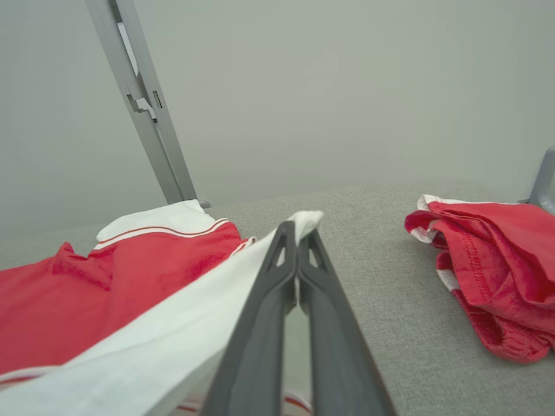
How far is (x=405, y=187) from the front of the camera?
15.66 inches

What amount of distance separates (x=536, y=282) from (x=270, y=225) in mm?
249

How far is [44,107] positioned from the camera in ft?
1.940

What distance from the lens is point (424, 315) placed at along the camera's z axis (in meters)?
0.214

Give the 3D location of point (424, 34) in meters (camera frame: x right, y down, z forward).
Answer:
(0.300, -0.354, 0.565)

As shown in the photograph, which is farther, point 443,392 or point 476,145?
point 476,145

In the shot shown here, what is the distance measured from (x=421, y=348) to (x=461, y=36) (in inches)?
25.76

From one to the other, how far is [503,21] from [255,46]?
516 mm

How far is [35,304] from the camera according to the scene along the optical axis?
281 mm

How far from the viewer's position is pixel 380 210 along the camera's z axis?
13.67 inches

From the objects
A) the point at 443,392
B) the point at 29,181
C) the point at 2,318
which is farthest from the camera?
the point at 29,181

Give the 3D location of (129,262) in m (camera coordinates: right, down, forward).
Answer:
(-0.139, 0.052, 0.274)

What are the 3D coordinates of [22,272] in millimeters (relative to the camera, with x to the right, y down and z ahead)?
(-287, 73, 322)

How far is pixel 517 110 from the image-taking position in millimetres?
657

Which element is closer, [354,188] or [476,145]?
[354,188]

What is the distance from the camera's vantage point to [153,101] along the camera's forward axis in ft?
1.970

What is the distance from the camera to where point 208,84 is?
0.589 metres

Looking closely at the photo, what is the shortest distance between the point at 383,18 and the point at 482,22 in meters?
0.215

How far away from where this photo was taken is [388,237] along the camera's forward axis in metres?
0.296

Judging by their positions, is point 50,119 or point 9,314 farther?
point 50,119

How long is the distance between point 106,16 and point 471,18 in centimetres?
71.2

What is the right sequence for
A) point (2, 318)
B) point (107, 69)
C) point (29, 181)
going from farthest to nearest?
1. point (29, 181)
2. point (107, 69)
3. point (2, 318)

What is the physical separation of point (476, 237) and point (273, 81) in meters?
0.509
